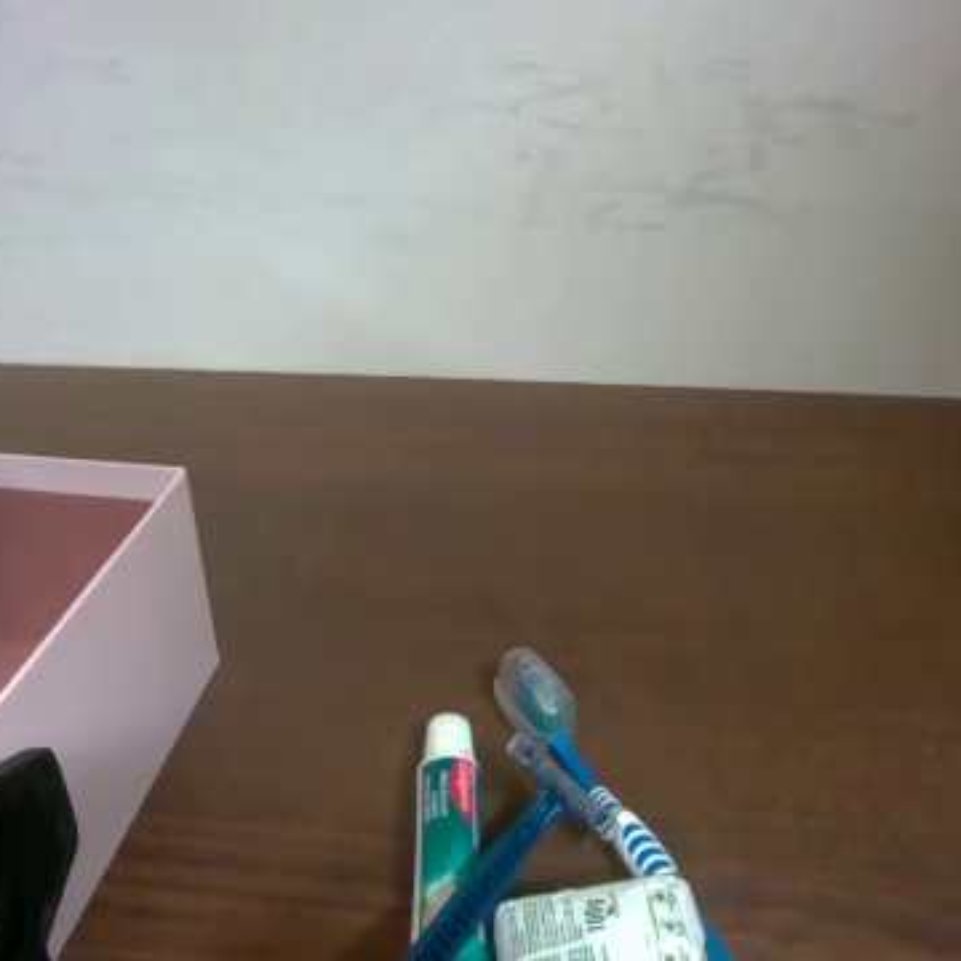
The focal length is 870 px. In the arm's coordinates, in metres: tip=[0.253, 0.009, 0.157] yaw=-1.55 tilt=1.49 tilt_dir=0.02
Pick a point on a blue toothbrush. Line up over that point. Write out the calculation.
Blue toothbrush: at (532, 695)
Where the gripper would land: below the image
Offset right in the image ≈ 0.022 m
Offset up in the image ≈ 0.175 m
Image right, in the arm's axes = (cos(yaw), sin(yaw)) = (cos(-1.55), sin(-1.55)) = (0.021, -1.000)
Image up, in the arm's axes = (-sin(yaw), cos(yaw)) = (1.000, 0.021)
Move = offset right × image right + offset up × image up = 0.022 × (0.021, -1.000) + 0.175 × (1.000, 0.021) = (0.175, -0.018) m
Goal = tip + move = (0.253, 0.009) + (0.175, -0.018) = (0.428, -0.009) m
Distance to move = √(0.175² + (-0.018)²) = 0.176 m
Lined up before the move (within 0.02 m)? 0.176 ≥ 0.02, so no
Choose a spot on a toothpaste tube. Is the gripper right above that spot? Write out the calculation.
Toothpaste tube: at (449, 818)
Where the gripper would land: below the image
Offset right in the image ≈ -0.007 m
Offset up in the image ≈ 0.116 m
Image right, in the arm's axes = (cos(yaw), sin(yaw)) = (cos(-1.55), sin(-1.55)) = (0.021, -1.000)
Image up, in the arm's axes = (-sin(yaw), cos(yaw)) = (1.000, 0.021)
Move = offset right × image right + offset up × image up = -0.007 × (0.021, -1.000) + 0.116 × (1.000, 0.021) = (0.116, 0.009) m
Goal = tip + move = (0.253, 0.009) + (0.116, 0.009) = (0.369, 0.018) m
Distance to move = √(0.116² + 0.009²) = 0.116 m
Lined up (within 0.02 m)? 0.116 ≥ 0.02, so no
